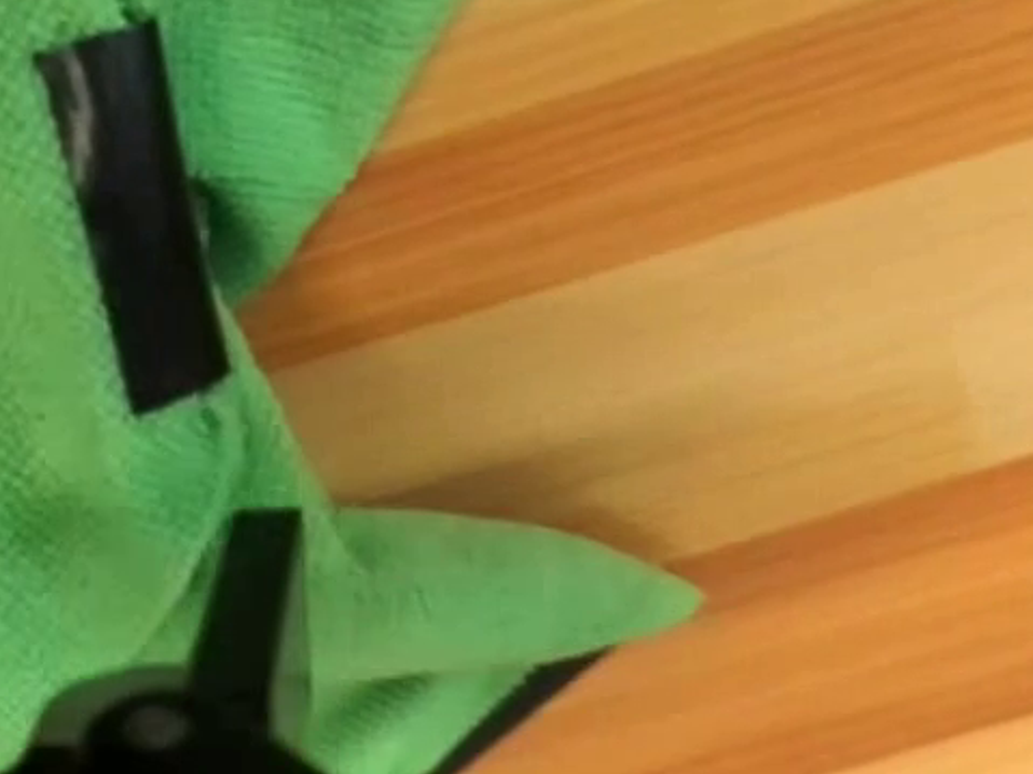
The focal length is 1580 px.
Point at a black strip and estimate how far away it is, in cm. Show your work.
Position in the image: (104, 76)
Opposite edges: (94, 36), (190, 394)
Size in pixels = √((190 - 94)² + (394 - 36)²) = 371 px
True size ≈ 5.1 cm
Depth = focal length × true size / size in pixels = 1580 × 5.1 / 371 = 21.7 cm
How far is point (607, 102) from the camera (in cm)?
24.7
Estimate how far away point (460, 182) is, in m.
0.251
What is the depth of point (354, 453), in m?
0.270
